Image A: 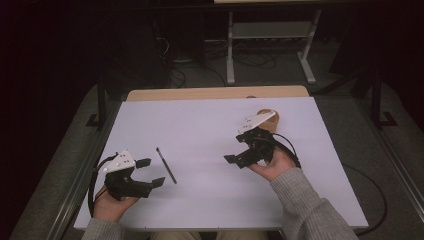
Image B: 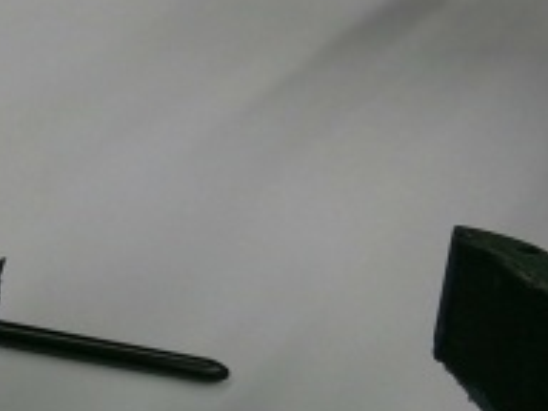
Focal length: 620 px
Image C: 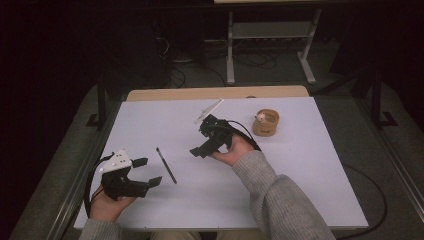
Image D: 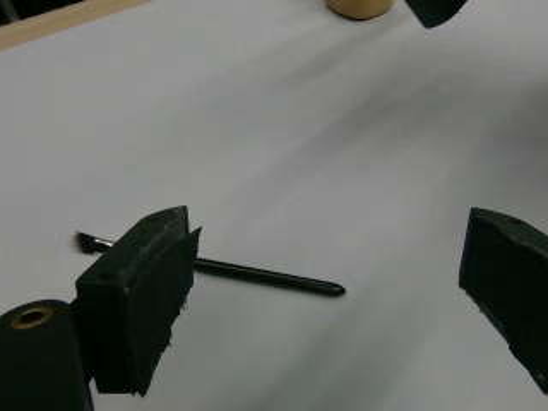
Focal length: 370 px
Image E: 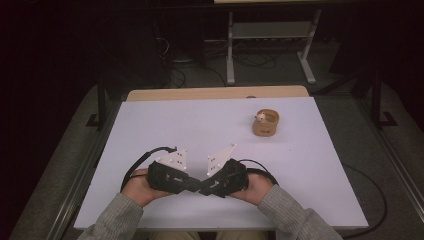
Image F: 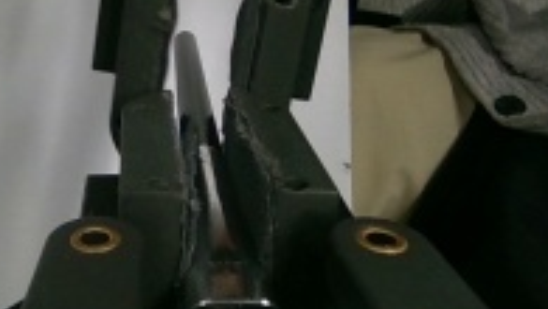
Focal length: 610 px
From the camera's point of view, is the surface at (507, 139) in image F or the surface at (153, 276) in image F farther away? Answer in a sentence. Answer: Of the surface at (153, 276) in image F and the surface at (507, 139) in image F, the more distant from the viewpoint is the surface at (507, 139) in image F.
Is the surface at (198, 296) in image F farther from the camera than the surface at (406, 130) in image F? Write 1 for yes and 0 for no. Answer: 0
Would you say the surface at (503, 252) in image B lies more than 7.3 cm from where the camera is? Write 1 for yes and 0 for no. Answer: 1
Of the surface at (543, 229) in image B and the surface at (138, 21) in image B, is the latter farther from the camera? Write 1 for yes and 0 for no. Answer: 1
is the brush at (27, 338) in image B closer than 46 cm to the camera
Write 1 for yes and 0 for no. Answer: 1
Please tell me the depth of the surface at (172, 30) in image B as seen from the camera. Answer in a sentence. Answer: The depth of the surface at (172, 30) in image B is 31.6 cm.
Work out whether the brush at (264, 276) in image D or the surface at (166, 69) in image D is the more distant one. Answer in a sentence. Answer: Seen from the camera, of the brush at (264, 276) in image D and the surface at (166, 69) in image D the further one is the surface at (166, 69) in image D.
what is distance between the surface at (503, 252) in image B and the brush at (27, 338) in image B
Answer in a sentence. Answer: Measured point to point, the surface at (503, 252) in image B and the brush at (27, 338) in image B are 15.3 cm apart.
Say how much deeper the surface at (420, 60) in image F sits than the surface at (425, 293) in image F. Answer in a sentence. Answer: The camera's distance to the surface at (420, 60) in image F is greater than its distance to the surface at (425, 293) in image F by 30.5 cm.
